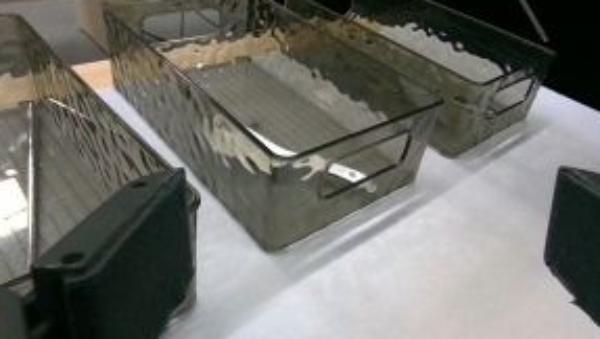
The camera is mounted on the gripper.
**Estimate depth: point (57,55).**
Maybe 31.2 centimetres.

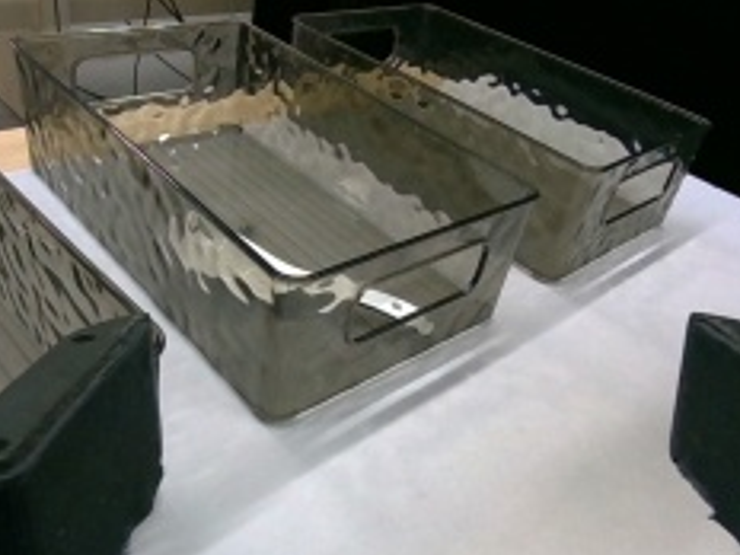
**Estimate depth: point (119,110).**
Maybe 45.0 centimetres.

